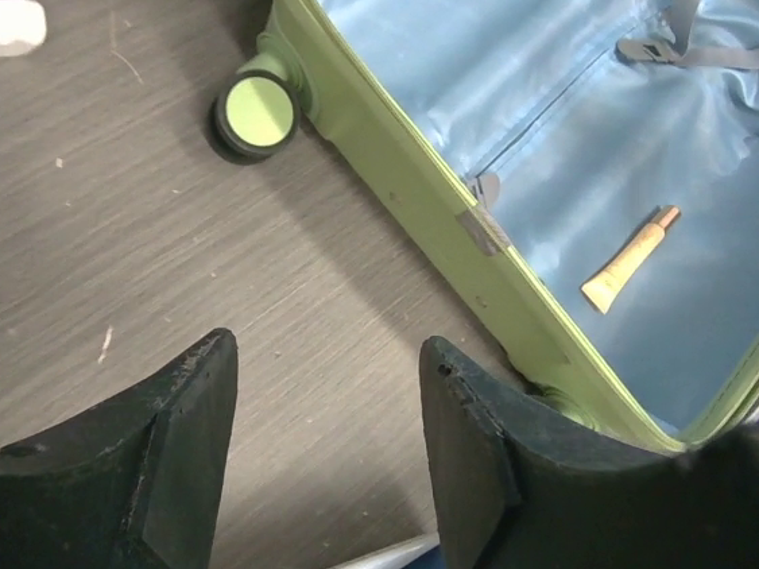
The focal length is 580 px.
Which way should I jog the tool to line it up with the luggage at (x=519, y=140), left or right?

Right

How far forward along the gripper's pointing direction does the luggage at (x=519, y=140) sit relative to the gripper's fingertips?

315mm

